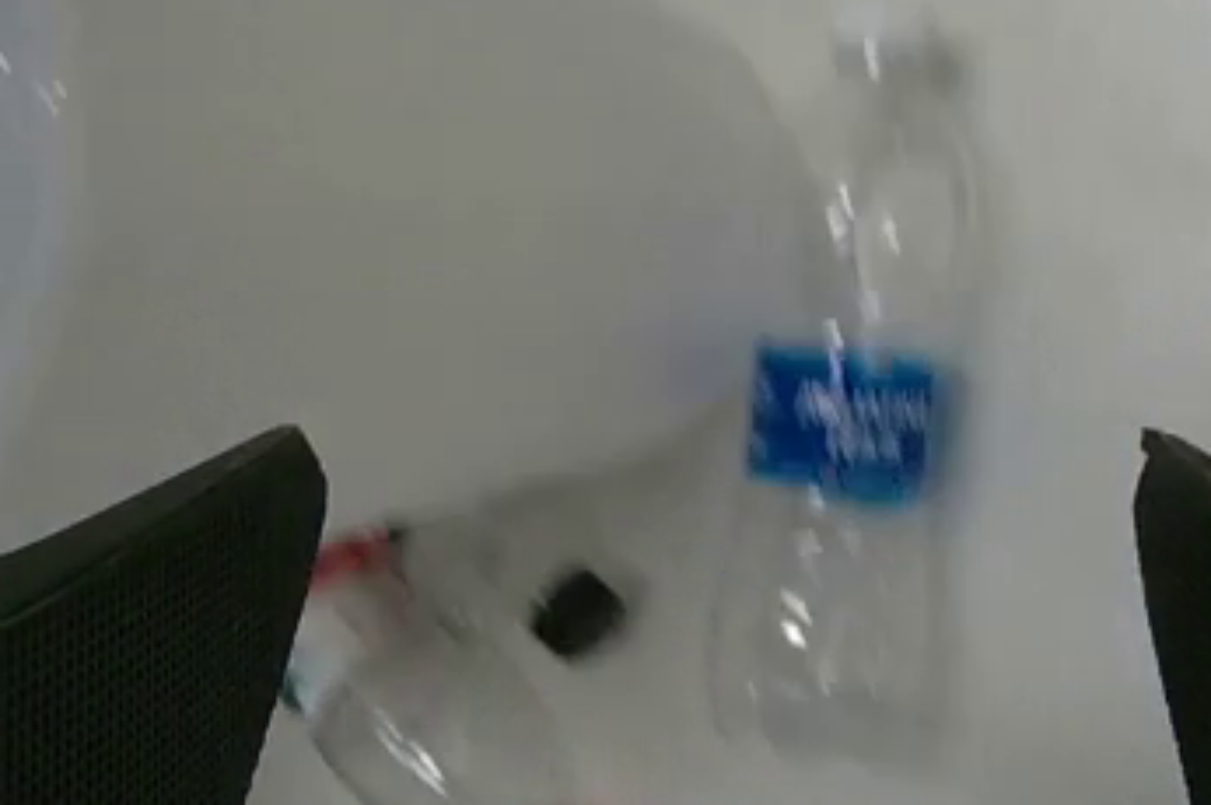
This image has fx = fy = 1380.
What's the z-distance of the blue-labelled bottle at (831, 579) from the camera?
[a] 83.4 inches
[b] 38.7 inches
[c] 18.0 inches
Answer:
[c]
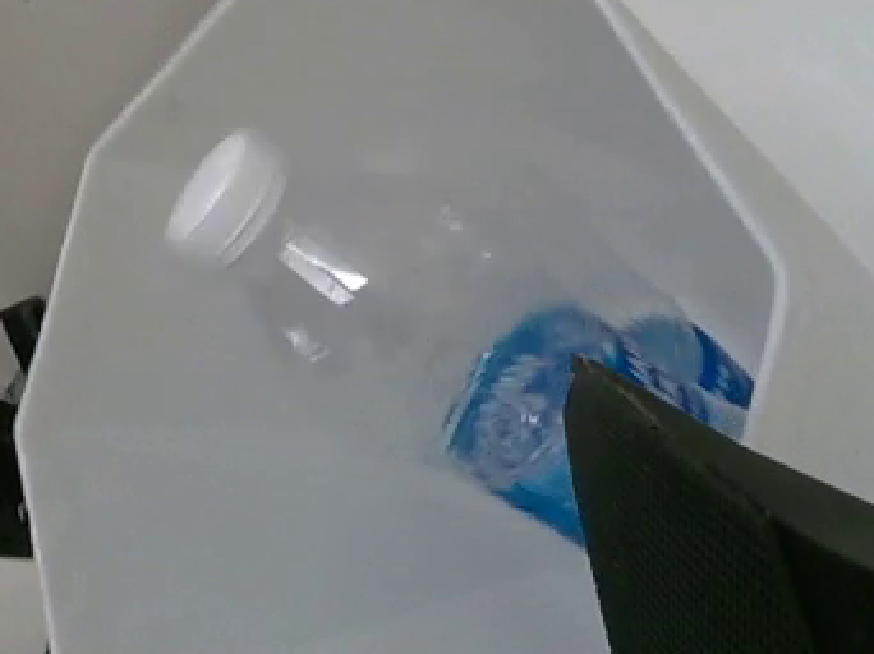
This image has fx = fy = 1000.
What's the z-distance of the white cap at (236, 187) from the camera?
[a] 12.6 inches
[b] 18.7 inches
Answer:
[a]
